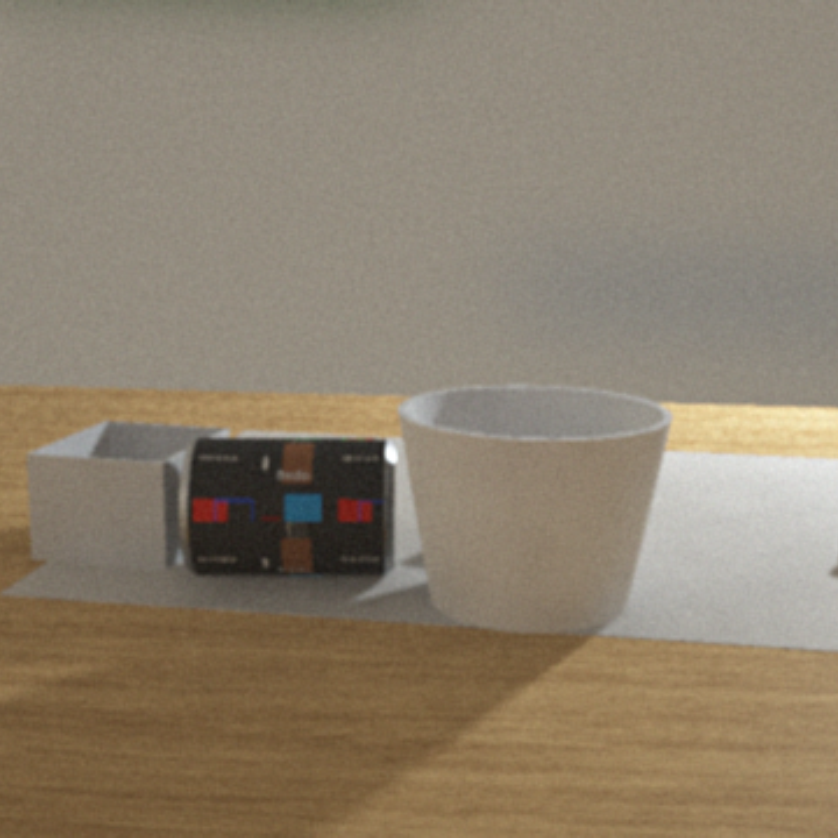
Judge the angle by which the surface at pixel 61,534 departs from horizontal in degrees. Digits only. 90
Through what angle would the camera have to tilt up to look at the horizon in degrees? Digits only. 12
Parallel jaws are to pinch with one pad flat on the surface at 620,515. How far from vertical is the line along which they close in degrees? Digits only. 80
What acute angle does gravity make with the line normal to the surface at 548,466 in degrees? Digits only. 80
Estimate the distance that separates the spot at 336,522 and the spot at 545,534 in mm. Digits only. 120
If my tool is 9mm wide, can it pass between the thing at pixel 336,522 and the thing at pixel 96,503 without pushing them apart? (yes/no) No.
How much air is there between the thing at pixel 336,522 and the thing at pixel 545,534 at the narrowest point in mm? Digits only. 10
